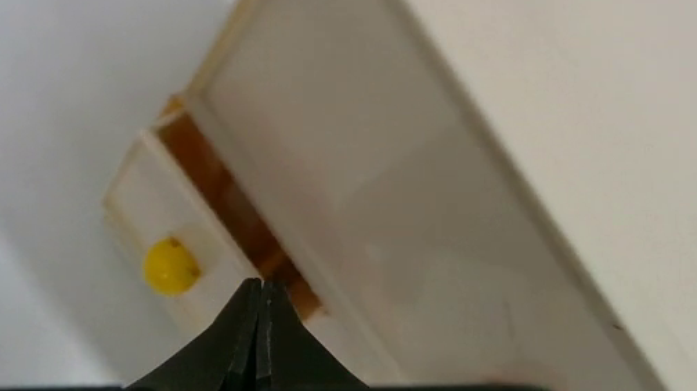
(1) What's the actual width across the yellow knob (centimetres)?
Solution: 1.9
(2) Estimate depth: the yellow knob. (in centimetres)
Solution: 18.4
